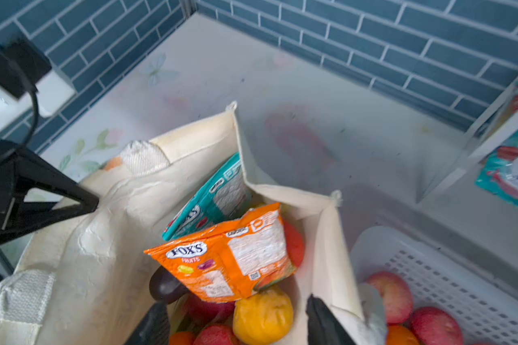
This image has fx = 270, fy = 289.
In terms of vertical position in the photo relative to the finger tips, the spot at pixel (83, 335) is further down.
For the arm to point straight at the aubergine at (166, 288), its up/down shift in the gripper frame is 19.5cm down.
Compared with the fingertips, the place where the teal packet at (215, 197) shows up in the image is higher.
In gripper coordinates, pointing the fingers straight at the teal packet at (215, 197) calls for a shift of 1.9cm to the left and 11.0cm down.
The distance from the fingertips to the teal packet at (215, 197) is 25.1cm.
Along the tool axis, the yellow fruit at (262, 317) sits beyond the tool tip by 14.8cm.
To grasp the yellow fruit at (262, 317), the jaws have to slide right.
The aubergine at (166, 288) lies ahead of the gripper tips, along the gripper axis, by 17.0cm.
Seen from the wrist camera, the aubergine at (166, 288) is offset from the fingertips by 7.8cm to the left.
